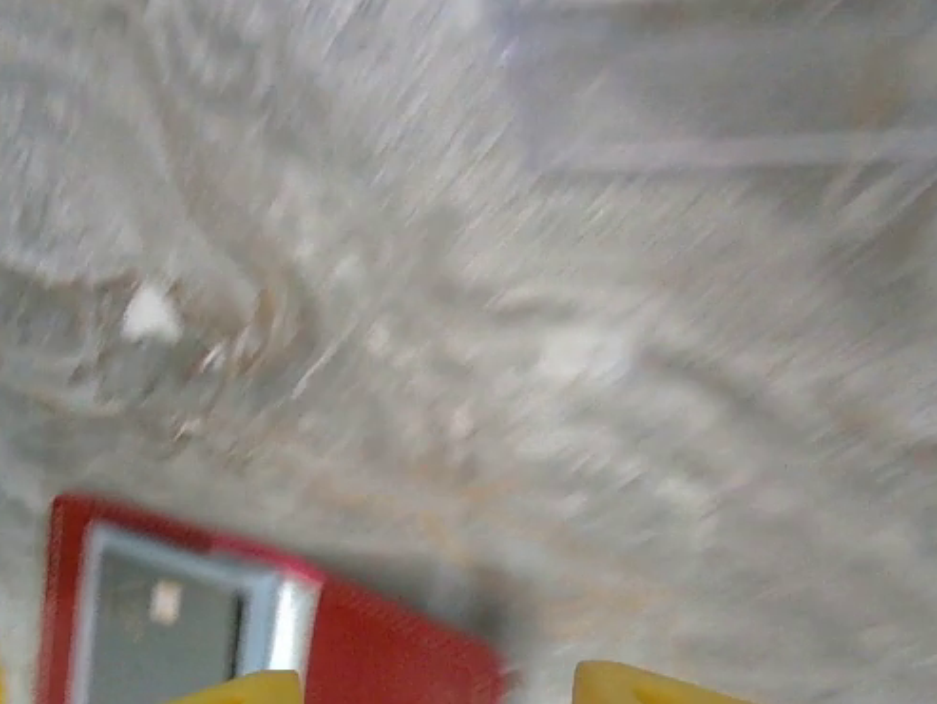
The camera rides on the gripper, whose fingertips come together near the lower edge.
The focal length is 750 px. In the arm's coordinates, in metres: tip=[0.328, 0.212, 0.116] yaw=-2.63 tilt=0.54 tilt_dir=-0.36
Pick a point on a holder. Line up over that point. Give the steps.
Holder: pixel (392, 693)
Going straight down, the gripper lands at: (580, 540)
Gap right in the picture ≈ -0.046 m
Gap up in the picture ≈ -0.039 m
Picture right, in the arm's axes = (cos(yaw), sin(yaw)) = (cos(-2.63), sin(-2.63)) = (-0.872, -0.490)
Picture up, in the arm's axes = (-sin(yaw), cos(yaw)) = (0.490, -0.872)
Move = gap right × picture right + gap up × picture up = -0.046 × (-0.872, -0.490) + (-0.039) × (0.490, -0.872) = (0.021, 0.057) m
Goal = tip + move = (0.328, 0.212) + (0.021, 0.057) = (0.349, 0.269) m
Length of the move = √(0.021² + 0.057²) = 0.061 m
Lined up to begin with (within 0.02 m)? 0.061 ≥ 0.02, so no
